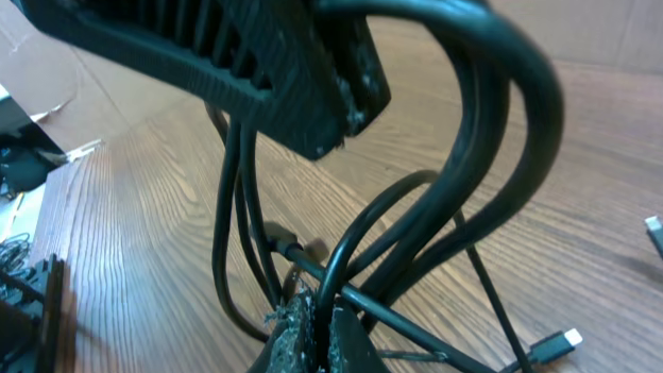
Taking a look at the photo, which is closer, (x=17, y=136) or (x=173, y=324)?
(x=173, y=324)

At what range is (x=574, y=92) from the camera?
1.425ft

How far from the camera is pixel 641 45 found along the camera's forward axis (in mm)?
419

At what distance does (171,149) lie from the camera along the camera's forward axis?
0.67 meters

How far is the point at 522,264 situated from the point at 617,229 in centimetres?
8.5

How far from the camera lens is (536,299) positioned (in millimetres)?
266

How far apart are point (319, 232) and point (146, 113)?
679mm

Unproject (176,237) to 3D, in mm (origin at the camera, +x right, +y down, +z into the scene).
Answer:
(-207, 68, 458)

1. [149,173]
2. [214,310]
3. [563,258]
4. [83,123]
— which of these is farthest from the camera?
[83,123]

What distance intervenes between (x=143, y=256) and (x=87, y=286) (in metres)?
0.08

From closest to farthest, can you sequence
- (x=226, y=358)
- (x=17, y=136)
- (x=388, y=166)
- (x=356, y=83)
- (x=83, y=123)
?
(x=356, y=83) → (x=226, y=358) → (x=388, y=166) → (x=83, y=123) → (x=17, y=136)

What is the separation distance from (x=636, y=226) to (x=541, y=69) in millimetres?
322

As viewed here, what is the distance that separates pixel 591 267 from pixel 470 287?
0.09 m

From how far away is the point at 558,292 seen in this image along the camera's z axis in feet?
0.87

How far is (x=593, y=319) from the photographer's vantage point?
24.4 cm

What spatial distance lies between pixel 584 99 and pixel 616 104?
0.03 meters

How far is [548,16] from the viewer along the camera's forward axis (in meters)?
0.49

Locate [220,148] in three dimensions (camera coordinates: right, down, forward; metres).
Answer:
(-0.198, -0.068, 0.613)

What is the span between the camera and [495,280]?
286 mm

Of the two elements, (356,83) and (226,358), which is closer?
(356,83)

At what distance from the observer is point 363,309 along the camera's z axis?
0.09m

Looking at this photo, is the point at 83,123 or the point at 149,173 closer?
the point at 149,173

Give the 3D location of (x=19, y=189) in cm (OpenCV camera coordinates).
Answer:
(-270.1, 2.7, 292.9)
